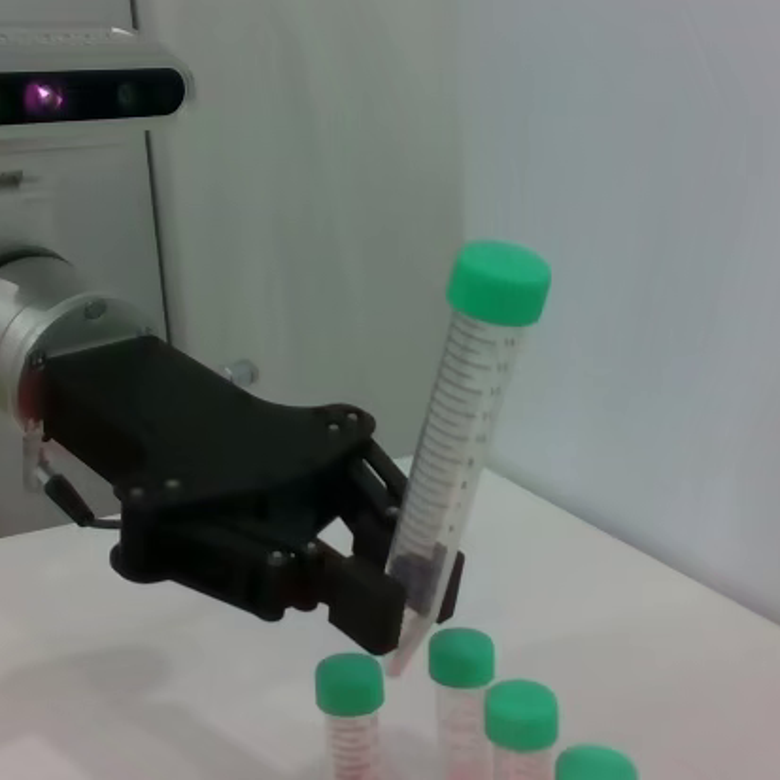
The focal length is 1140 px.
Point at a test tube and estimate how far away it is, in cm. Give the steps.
Location: (522, 709)
Edges: (486, 729), (558, 729)
Span in the image = 558 - 486 = 72 px
Real span: about 1.9 cm
Distance from the camera = focal length * real span / span in the image = 1140 * 1.9 / 72 = 30.1 cm
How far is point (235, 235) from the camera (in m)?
1.966
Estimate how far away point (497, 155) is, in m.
0.850
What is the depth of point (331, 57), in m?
1.528
